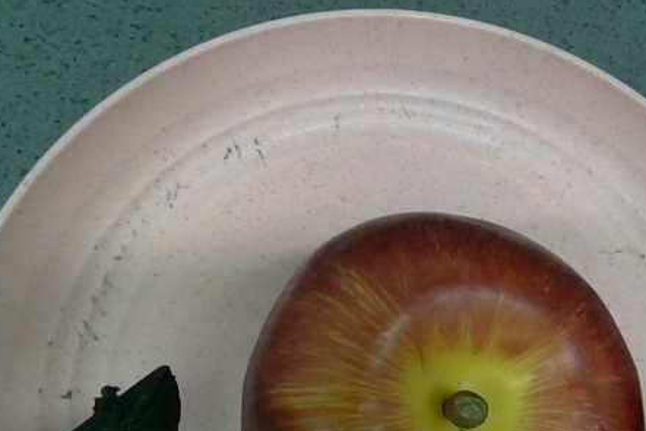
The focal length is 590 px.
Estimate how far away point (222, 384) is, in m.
0.158
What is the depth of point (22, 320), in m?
0.146
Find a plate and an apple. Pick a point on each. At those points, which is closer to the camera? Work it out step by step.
Plate: pixel (145, 250), depth ≈ 16.5 cm
Apple: pixel (443, 418), depth ≈ 9.1 cm
Compare the depths: 9.1 < 16.5
Closer to the camera: apple
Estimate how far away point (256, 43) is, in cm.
17.1
